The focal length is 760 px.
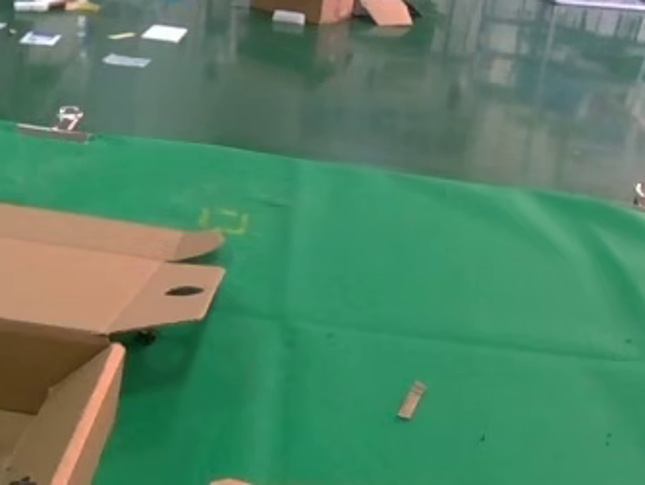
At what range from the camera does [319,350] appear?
49.2 cm

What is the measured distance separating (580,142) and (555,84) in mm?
713

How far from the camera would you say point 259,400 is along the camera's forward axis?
44.4 centimetres

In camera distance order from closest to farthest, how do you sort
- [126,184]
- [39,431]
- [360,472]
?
[39,431], [360,472], [126,184]

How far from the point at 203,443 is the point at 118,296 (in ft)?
0.340

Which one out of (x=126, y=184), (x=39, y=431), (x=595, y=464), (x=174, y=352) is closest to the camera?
(x=39, y=431)

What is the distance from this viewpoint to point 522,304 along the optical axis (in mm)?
574

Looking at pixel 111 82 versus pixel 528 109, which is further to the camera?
pixel 528 109

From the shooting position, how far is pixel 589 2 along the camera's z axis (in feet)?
16.763

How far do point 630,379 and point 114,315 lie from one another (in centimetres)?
32.9

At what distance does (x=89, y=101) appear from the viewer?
2.772m

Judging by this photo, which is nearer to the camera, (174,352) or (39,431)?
(39,431)

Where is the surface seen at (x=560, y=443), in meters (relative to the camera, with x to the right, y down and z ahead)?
(0.134, 0.113, 0.448)

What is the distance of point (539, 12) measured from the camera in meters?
4.911

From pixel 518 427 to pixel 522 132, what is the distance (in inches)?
110.89

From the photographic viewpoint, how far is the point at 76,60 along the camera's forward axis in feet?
10.251

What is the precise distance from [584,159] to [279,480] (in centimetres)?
281.6

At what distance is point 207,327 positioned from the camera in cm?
49.6

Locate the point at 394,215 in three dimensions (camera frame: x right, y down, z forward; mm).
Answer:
(63, -25, 674)

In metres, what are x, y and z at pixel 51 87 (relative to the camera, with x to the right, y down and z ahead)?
(-1.052, -0.597, 2.828)

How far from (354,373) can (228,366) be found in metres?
0.078

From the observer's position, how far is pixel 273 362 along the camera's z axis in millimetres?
476

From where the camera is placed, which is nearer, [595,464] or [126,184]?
[595,464]
